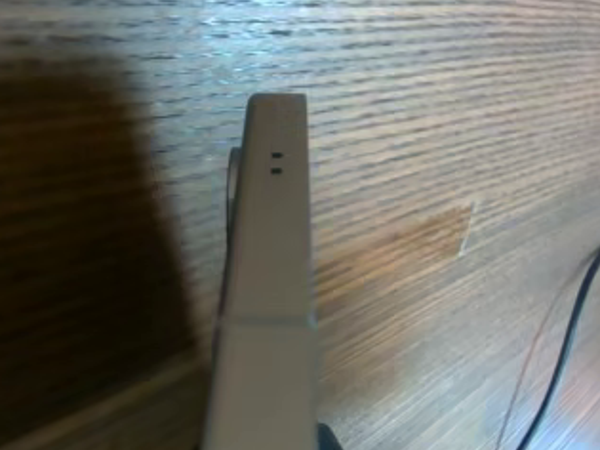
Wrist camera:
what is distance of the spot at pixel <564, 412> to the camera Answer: 42.0 cm
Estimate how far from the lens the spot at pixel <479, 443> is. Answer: 28.3 cm
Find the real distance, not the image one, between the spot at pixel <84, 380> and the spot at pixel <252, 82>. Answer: 5.4 cm
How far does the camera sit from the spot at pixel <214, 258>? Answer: 10.7 cm
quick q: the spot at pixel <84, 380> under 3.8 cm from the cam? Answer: no
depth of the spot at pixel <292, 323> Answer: 6.1 cm
